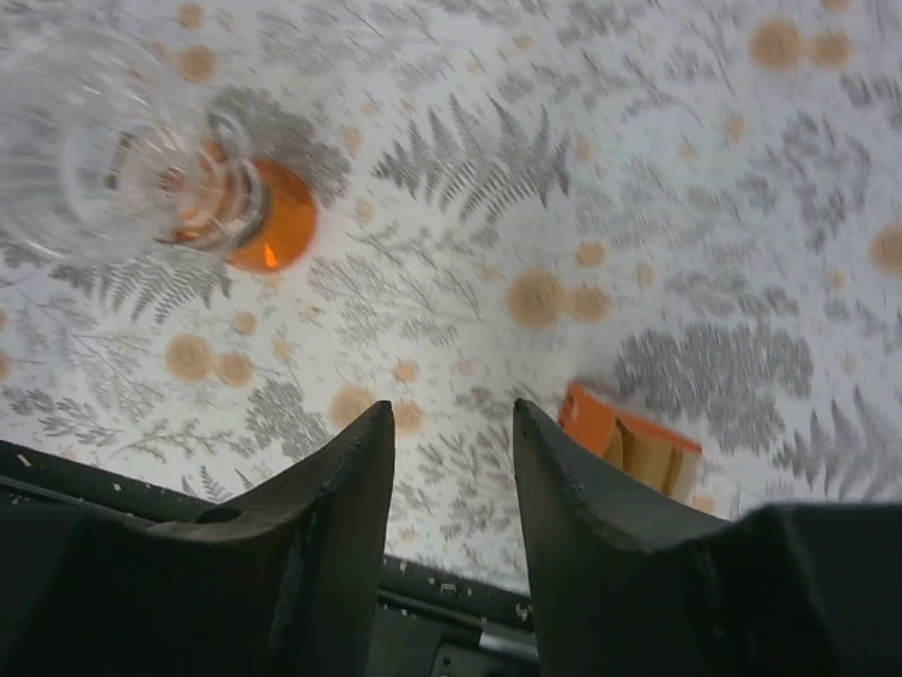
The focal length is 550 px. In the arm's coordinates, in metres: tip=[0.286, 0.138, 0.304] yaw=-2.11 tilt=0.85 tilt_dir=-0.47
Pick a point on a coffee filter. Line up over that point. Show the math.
Coffee filter: at (656, 459)
Going straight down, the gripper lands at: (482, 362)
Gap right in the image ≈ 0.105 m
Gap up in the image ≈ -0.051 m
Image right, in the arm's axes = (cos(yaw), sin(yaw)) = (cos(-2.11), sin(-2.11)) = (-0.513, -0.858)
Image up, in the arm's axes = (-sin(yaw), cos(yaw)) = (0.858, -0.513)
Move = gap right * image right + gap up * image up = 0.105 * (-0.513, -0.858) + (-0.051) * (0.858, -0.513) = (-0.098, -0.064) m
Target = tip + move = (0.286, 0.138) + (-0.098, -0.064) = (0.188, 0.074) m
Length of the move = sqrt((-0.098)^2 + (-0.064)^2) = 0.117 m
Lined up already (within 0.02 m)? 0.117 >= 0.02, so no
